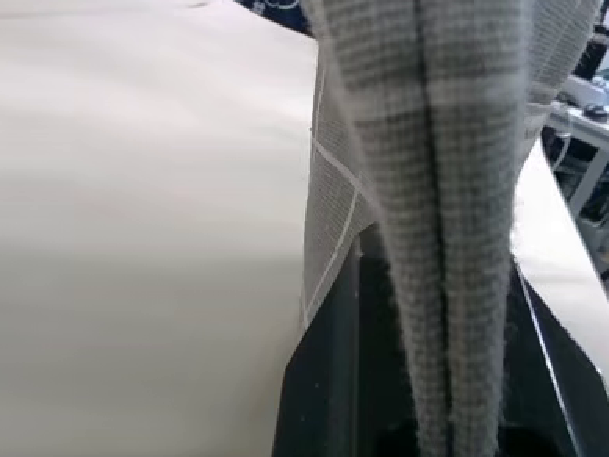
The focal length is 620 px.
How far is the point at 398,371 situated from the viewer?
0.063 metres

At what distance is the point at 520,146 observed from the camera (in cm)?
6.1

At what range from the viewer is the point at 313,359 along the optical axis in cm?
6.8

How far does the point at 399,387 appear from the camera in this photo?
61 millimetres

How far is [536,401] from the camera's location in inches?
2.39

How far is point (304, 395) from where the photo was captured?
65 millimetres

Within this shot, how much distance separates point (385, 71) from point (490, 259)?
0.020 metres

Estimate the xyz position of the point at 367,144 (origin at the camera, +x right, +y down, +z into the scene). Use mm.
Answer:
(6, -8, 59)

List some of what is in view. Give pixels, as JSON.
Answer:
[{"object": "fabric", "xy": [445, 132]}]

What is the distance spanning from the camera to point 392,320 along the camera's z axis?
0.224 ft

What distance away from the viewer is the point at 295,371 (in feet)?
0.227

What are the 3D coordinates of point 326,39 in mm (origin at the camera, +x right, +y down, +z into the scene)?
(2, -18, 59)
